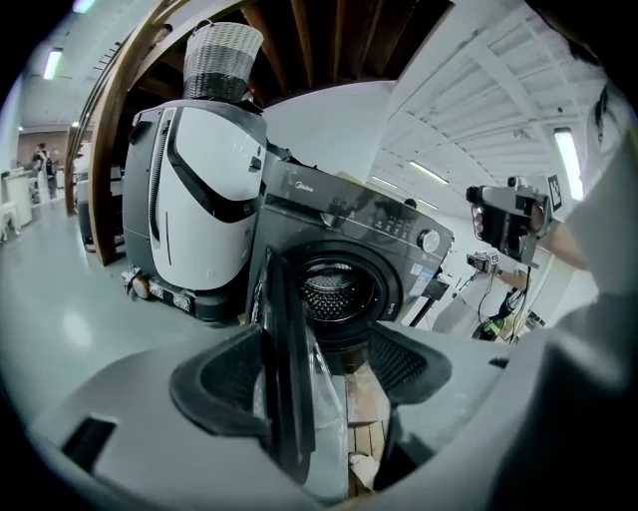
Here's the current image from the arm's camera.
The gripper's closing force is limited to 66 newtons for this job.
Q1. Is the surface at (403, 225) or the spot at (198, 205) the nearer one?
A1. The surface at (403, 225), by the look of it.

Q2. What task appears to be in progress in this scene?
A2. Opening or closing an appliance door

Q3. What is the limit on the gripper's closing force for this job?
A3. The gripper's closing force is limited to 66 newtons.

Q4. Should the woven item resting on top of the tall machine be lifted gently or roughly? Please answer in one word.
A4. Gently

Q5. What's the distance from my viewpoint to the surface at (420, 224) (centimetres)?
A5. Somewhere near 38.5 cm.

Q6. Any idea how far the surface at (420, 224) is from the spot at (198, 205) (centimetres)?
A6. Roughly 76.7 cm.

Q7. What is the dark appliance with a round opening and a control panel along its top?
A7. A front-loading washing machine

